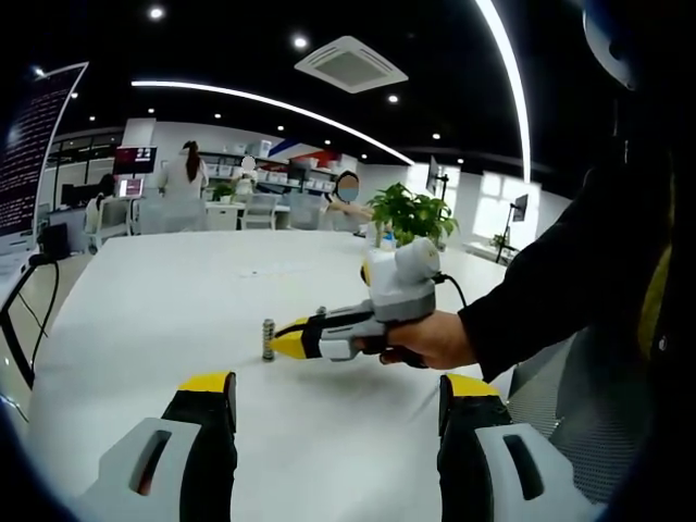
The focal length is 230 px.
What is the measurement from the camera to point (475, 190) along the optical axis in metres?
4.83

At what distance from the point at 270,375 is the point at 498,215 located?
5.79 m

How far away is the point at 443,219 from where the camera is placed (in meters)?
0.90

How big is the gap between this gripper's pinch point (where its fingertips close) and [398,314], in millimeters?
107

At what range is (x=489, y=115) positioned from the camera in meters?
2.51

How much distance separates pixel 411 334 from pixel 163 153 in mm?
6139

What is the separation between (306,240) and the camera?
3.614 ft

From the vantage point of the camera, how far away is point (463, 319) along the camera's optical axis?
0.675 ft

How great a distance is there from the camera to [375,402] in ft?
0.75

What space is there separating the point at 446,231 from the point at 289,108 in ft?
13.27

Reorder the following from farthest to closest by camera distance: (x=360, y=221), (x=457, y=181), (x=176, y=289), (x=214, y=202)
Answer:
(x=457, y=181)
(x=214, y=202)
(x=360, y=221)
(x=176, y=289)

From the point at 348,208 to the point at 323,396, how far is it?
1.62 meters

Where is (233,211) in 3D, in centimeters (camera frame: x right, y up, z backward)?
(-143.0, 75.9, -267.9)

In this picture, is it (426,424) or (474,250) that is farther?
(474,250)

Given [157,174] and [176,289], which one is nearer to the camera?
[176,289]

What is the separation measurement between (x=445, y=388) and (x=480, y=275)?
1.13 m

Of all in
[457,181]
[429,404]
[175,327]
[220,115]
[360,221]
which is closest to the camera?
[429,404]

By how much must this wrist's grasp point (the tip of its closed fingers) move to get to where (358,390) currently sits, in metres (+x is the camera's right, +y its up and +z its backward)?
(0.014, -0.083, -0.128)

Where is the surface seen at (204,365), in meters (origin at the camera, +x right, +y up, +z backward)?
(-0.167, -0.116, -0.224)

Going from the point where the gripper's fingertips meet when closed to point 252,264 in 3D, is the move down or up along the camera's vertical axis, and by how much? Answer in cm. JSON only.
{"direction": "up", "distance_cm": 7.3}

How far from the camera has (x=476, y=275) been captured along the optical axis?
1003 mm

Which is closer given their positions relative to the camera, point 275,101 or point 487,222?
point 275,101

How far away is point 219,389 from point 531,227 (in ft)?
18.94

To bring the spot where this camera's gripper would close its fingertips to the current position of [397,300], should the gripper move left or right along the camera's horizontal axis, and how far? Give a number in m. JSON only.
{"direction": "right", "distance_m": 0.046}

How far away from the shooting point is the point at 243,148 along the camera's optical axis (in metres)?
4.84

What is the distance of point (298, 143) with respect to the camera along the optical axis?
5720 millimetres

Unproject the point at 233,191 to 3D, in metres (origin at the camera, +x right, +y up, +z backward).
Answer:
(-1.836, 1.301, -3.368)
